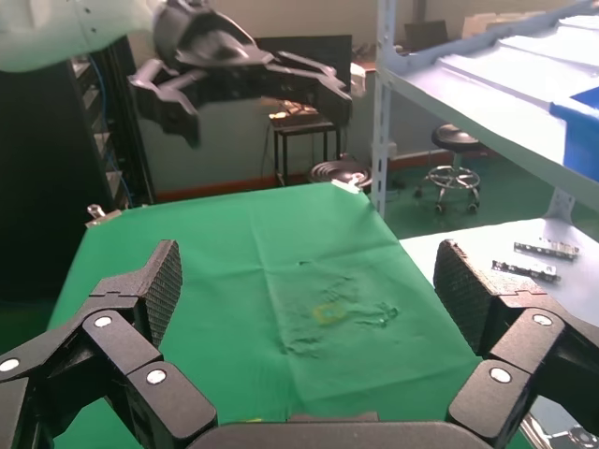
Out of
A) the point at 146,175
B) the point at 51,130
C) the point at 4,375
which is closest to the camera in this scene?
the point at 4,375

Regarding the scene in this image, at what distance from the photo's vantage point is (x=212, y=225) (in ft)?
2.766

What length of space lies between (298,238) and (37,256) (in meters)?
1.658

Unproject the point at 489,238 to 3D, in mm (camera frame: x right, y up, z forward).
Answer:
(433, -31, 945)

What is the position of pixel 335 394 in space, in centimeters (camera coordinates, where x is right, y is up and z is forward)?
(4.4, -20.8, 49.7)

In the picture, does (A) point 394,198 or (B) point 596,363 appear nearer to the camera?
(B) point 596,363

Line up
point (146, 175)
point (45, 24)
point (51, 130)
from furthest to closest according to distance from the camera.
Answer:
point (146, 175)
point (51, 130)
point (45, 24)

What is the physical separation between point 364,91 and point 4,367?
2559 mm

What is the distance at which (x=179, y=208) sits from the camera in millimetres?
908

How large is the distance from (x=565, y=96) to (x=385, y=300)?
35.5 cm

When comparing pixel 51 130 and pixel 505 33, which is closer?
pixel 505 33

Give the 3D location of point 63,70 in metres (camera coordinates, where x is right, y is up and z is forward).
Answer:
(-0.906, 0.591, 1.532)

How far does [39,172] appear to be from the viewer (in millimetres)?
1700

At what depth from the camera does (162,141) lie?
2.475 metres

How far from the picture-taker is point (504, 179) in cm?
294.2

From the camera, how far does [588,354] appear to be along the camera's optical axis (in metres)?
0.095

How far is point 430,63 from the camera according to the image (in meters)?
0.775

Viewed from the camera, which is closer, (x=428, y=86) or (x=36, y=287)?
(x=428, y=86)

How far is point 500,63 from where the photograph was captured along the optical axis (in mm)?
699

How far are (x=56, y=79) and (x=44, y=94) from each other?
0.265 feet

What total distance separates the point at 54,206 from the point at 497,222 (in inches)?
94.07

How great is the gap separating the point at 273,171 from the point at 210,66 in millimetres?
2401

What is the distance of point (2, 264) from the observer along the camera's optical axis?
1.860 metres
